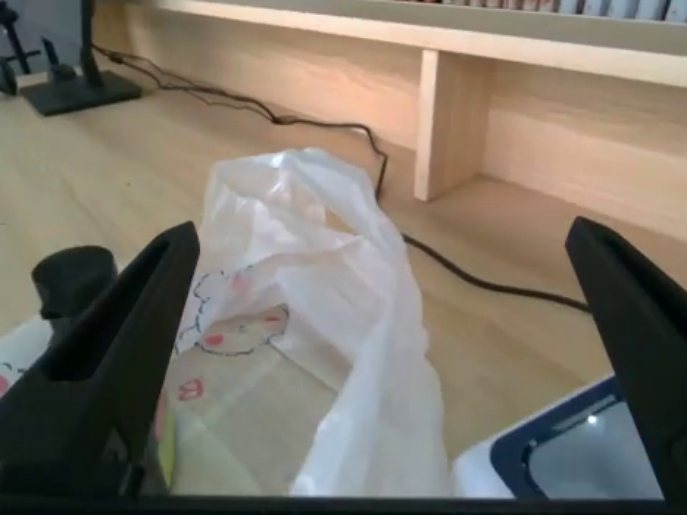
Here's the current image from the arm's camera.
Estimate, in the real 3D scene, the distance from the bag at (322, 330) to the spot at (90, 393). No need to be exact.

26 centimeters

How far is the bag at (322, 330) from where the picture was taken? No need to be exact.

33 centimeters

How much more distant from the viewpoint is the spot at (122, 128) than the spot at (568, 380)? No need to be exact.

46 centimeters

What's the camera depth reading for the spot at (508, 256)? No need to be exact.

45 centimeters

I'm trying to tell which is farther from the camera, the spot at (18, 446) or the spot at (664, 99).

The spot at (664, 99)

